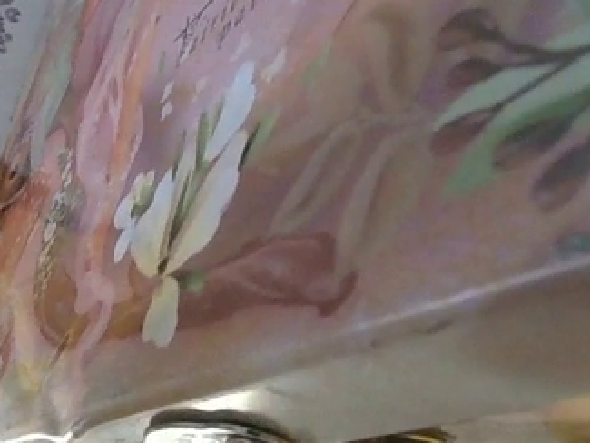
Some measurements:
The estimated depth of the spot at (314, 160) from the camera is 2.5 inches.
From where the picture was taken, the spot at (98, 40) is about 5.7 inches away.
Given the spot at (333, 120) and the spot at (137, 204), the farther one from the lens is the spot at (137, 204).
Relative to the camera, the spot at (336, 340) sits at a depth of 2.0 inches.
